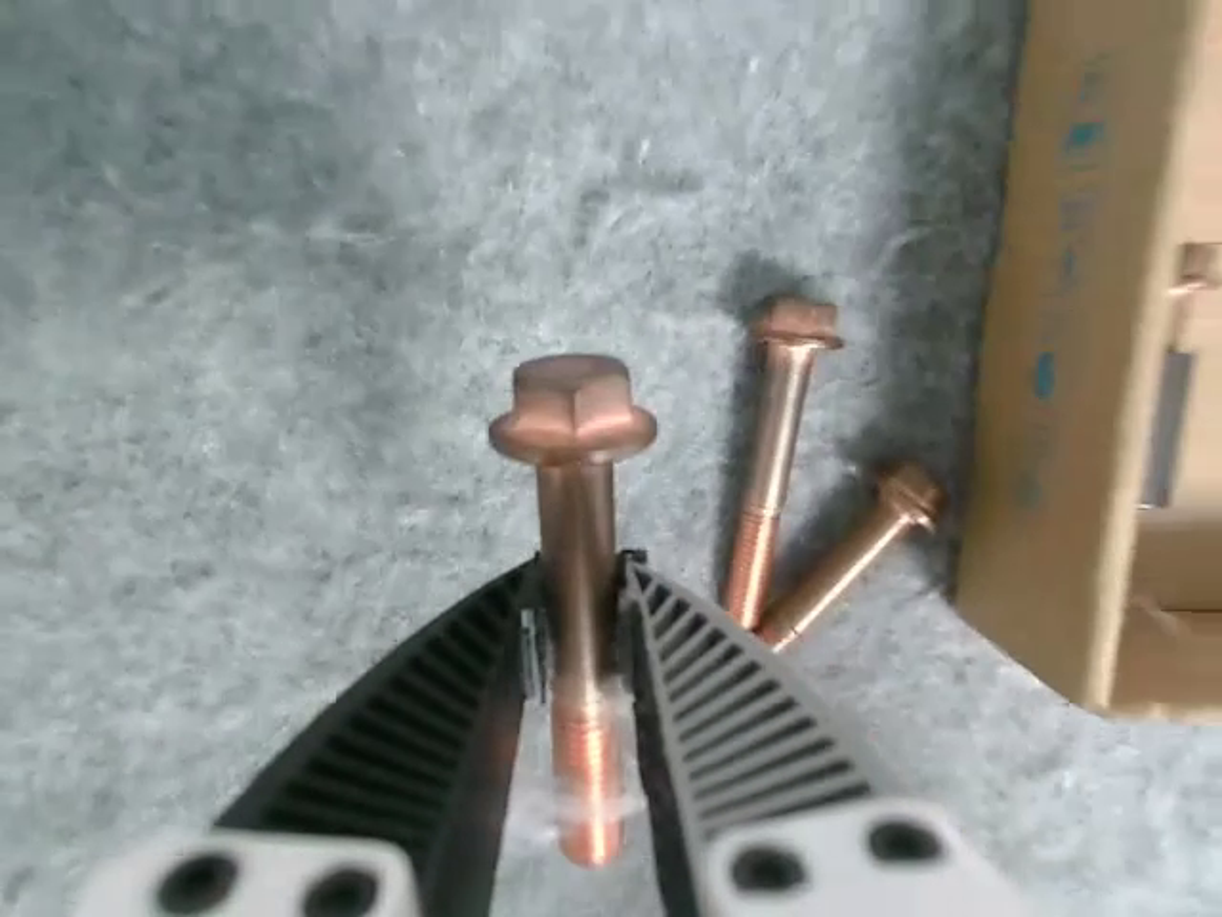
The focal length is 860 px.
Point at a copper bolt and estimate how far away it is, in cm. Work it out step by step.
Position in the image: (909, 497)
Endpoints: (764, 617), (932, 482)
Span in pixels = sqrt((932 - 764)^2 + (617 - 482)^2) = 216 px
True span: about 4.9 cm
Depth = focal length * true span / span in pixels = 860 * 4.9 / 216 = 19.5 cm
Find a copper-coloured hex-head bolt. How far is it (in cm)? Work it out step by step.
Position in the image: (795, 325)
Endpoints: (769, 584), (801, 299)
Span in pixels = sqrt((801 - 769)^2 + (584 - 299)^2) = 287 px
True span: about 6.5 cm
Depth = focal length * true span / span in pixels = 860 * 6.5 / 287 = 19.5 cm
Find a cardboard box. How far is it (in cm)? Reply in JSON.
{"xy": [1093, 587], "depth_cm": 15.6}
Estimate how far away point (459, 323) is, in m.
0.189
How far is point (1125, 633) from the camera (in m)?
0.202
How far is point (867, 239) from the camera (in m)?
0.192
